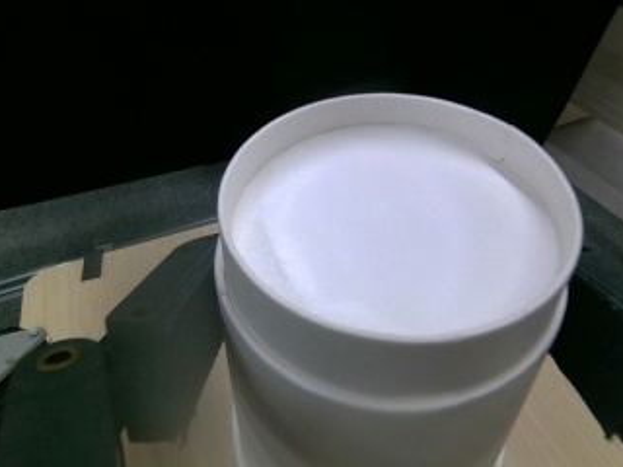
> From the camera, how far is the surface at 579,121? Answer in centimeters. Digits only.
179.9
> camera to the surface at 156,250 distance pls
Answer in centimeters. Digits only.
53.0
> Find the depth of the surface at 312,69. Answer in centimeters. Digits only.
101.1
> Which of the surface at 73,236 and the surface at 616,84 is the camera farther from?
surface at 73,236
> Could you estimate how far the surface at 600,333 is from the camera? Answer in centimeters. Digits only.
7.3
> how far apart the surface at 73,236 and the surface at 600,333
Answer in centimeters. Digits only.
167.3
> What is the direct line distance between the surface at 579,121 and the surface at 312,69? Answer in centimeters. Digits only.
143.2
